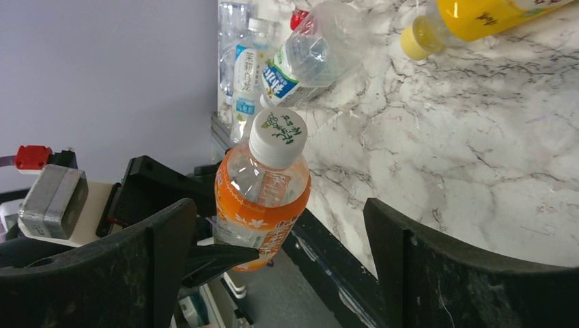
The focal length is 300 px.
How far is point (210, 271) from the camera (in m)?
0.28
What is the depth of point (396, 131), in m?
0.30
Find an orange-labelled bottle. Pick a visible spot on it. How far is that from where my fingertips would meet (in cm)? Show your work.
Where the fingertips would meet: pixel (277, 202), depth ≈ 14.9 cm
Orange-labelled bottle: pixel (262, 179), depth ≈ 17.1 cm
Ahead = object depth - fingertip depth = 17.1 - 14.9 = 2.2 cm
Right of the fingertips ≈ -1.0 cm
Down from the fingertips ≈ -1.1 cm
Straight-line distance = sqrt(ahead^2 + right^2 + down^2) = sqrt(2.2^2 + (-1.0)^2 + (-1.1)^2) = 2.7 cm
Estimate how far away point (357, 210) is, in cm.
37.3
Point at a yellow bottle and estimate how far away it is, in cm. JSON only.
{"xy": [457, 22], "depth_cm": 19.2}
